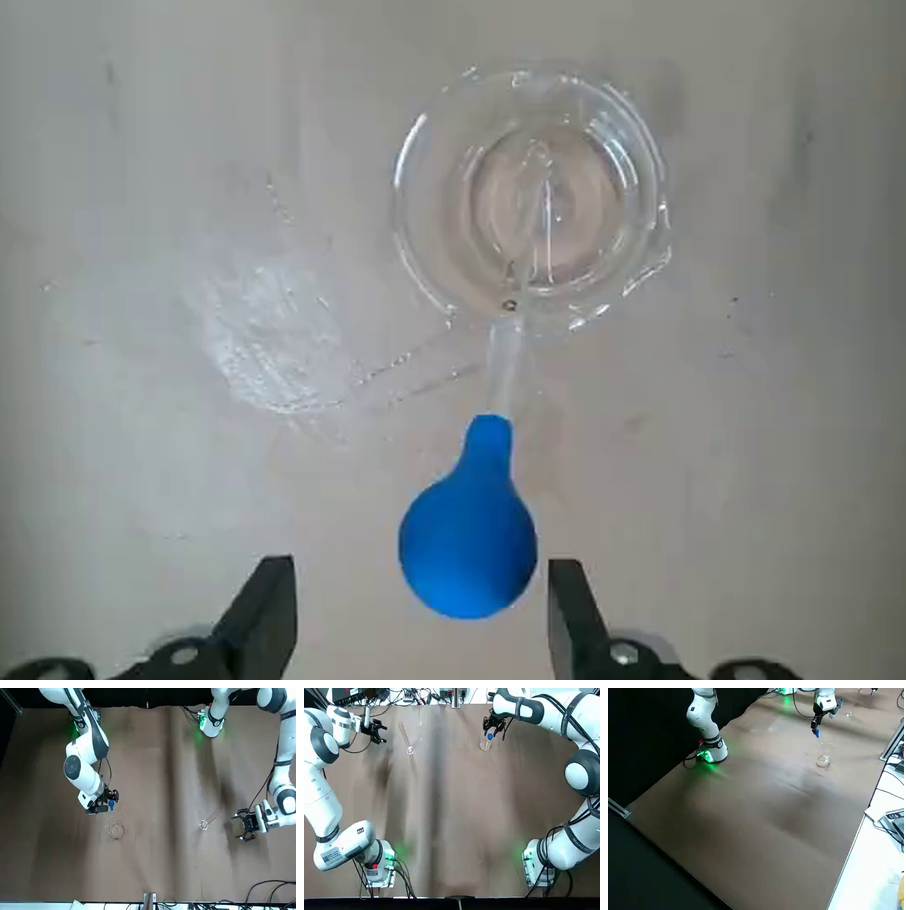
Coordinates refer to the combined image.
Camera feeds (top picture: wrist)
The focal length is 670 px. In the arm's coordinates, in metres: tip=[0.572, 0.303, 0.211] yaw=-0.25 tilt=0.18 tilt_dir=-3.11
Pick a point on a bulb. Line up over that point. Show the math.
Bulb: pixel (468, 539)
Where the gripper would land: (425, 582)
Error right in the picture ≈ 0.011 m
Error up in the picture ≈ 0.012 m
Picture right, in the arm's axes = (cos(yaw), sin(yaw)) = (cos(-0.25), sin(-0.25)) = (0.969, -0.247)
Picture up, in the arm's axes = (-sin(yaw), cos(yaw)) = (0.247, 0.969)
Move = error right × picture right + error up × picture up = 0.011 × (0.969, -0.247) + 0.012 × (0.247, 0.969) = (0.014, 0.009) m
New position = tip + move = (0.572, 0.303) + (0.014, 0.009) = (0.586, 0.312) m
Distance to move = √(0.014² + 0.009²) = 0.017 m
Lined up before moving (within 0.02 m)? 0.017 < 0.02, so yes
